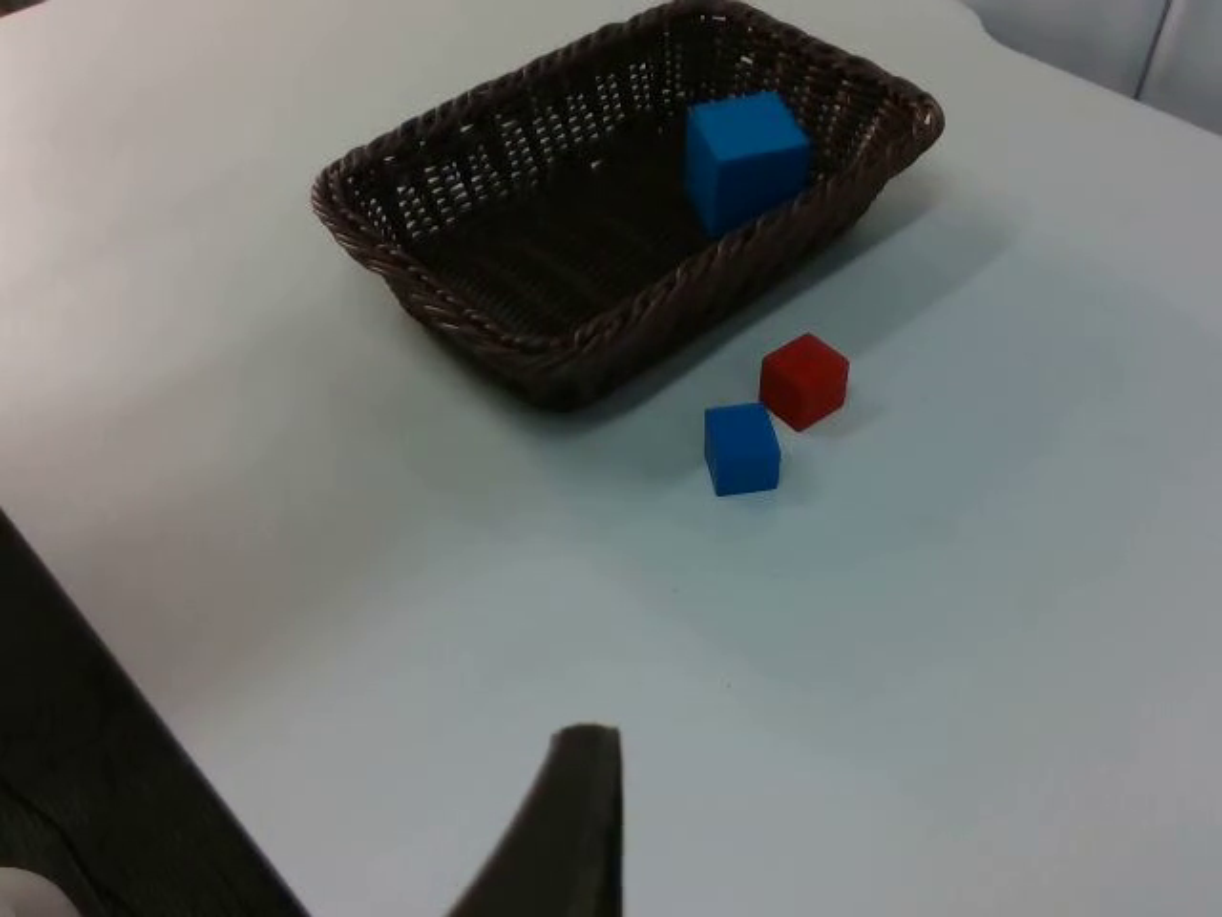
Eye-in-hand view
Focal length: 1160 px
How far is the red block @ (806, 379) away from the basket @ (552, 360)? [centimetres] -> About 12.2 cm, straight-line.
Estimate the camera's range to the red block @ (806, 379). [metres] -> Close to 0.535 m.
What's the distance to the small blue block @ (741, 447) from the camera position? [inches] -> Approximately 20.1 in.
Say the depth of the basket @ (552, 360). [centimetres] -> Roughly 49.3 cm from the viewpoint.
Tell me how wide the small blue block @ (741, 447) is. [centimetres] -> Something like 3.3 cm.
